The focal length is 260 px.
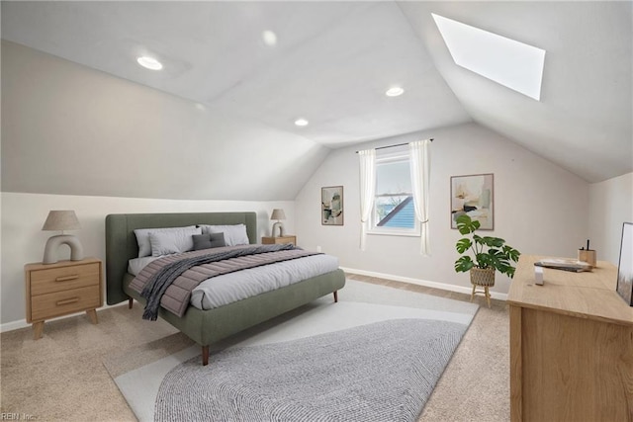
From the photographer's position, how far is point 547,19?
1.07 meters

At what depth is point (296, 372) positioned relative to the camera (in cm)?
201

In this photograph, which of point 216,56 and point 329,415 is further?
point 216,56

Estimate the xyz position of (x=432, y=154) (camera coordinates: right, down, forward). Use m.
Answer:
(1.82, -0.88, 4.14)

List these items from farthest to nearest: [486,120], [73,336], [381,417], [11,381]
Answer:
[486,120]
[73,336]
[11,381]
[381,417]

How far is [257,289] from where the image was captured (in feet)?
8.21

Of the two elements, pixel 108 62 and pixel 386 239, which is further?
pixel 386 239

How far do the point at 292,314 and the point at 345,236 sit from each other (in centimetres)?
235

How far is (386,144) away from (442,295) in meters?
2.57

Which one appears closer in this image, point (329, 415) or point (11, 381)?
point (329, 415)

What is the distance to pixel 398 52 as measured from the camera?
2100 millimetres

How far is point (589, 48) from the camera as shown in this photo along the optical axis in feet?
3.52

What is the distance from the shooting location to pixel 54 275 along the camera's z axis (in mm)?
2678

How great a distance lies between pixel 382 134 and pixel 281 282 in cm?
297

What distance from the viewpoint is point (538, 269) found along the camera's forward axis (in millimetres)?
1567

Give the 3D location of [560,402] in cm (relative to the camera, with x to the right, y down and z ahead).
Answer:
(110, 86, 119)

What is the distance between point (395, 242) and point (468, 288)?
1.26 m

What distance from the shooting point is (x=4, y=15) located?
1630 millimetres

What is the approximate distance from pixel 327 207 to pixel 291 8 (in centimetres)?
402

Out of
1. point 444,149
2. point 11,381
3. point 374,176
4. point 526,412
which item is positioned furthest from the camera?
point 374,176

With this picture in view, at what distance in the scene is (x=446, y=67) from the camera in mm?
2189

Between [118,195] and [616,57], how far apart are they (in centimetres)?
460

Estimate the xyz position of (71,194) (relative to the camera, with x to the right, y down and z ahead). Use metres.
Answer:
(-2.93, -0.20, 3.17)
